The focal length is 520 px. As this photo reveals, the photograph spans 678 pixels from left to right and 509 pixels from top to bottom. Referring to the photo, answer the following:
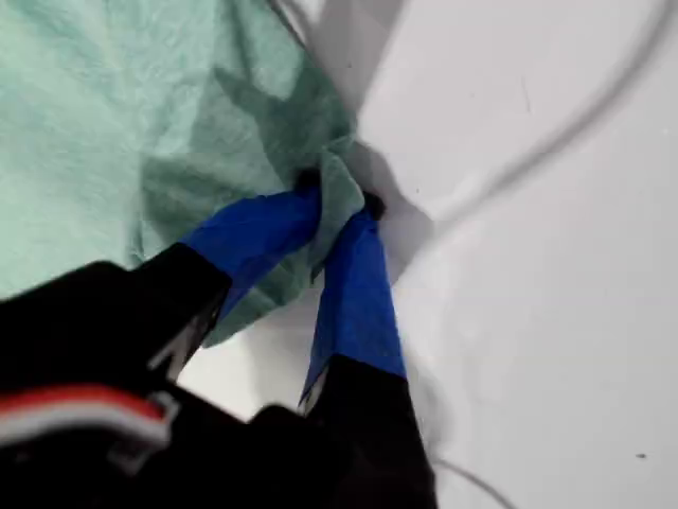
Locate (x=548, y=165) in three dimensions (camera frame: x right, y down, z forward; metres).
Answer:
(0.061, -0.025, 0.150)

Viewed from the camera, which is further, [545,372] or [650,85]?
[545,372]

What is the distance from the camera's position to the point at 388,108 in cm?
15.6

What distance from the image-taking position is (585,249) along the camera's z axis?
157 mm

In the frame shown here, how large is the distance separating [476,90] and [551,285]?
0.066m

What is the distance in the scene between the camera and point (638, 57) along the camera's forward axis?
0.429 ft

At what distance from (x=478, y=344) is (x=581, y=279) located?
0.041 m

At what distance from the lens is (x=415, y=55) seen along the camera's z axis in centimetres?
14.7

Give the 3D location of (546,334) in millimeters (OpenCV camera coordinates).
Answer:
(70, 27, 174)

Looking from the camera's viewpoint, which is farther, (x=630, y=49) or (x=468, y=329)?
(x=468, y=329)

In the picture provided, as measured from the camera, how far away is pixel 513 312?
0.572 feet

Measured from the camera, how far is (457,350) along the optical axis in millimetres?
188

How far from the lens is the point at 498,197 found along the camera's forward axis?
0.158 meters

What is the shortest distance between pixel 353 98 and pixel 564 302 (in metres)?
0.093

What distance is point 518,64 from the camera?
0.140m

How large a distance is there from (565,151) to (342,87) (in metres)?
0.066

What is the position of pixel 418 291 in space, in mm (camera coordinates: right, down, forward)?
(29, 13, 182)

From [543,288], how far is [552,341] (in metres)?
0.021

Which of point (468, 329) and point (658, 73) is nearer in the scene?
point (658, 73)

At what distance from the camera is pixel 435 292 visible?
18.0cm
